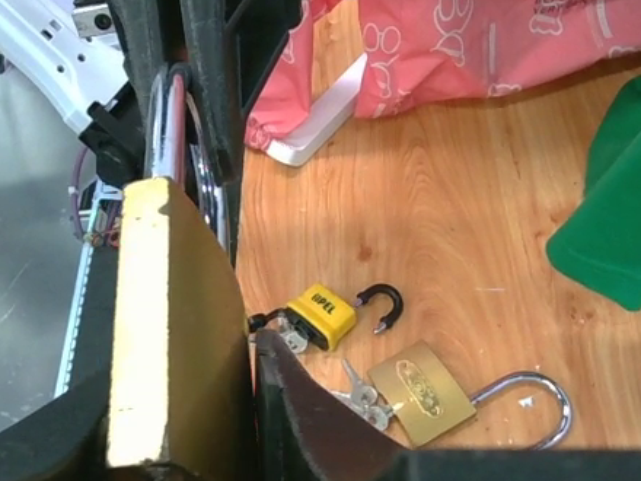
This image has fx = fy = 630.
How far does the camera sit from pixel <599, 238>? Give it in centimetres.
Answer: Depth: 35.5 cm.
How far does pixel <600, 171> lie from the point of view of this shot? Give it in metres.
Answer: Around 0.539 m.
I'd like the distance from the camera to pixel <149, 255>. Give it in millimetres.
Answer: I'd estimate 97 mm.
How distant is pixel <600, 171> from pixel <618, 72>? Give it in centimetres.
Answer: Roughly 13.6 cm.
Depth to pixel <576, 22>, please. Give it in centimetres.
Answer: Estimated at 57.4 cm.
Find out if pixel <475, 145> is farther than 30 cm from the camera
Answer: Yes.
